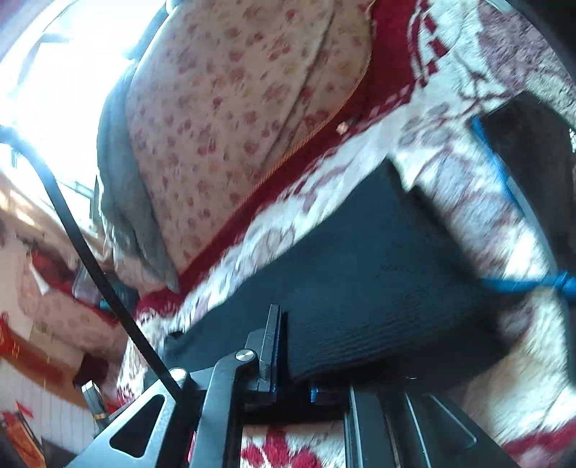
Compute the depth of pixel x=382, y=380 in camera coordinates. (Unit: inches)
Roughly 2.6 in from the viewpoint.
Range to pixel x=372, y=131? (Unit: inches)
Roughly 8.3 in from the viewpoint.
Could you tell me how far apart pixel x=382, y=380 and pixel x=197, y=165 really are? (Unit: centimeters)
They're about 53.0 cm apart.
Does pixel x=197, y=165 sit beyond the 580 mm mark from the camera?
Nope.
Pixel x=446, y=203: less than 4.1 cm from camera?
Nope.
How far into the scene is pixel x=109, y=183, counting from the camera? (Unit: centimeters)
Roughly 54.0 cm from the viewpoint.
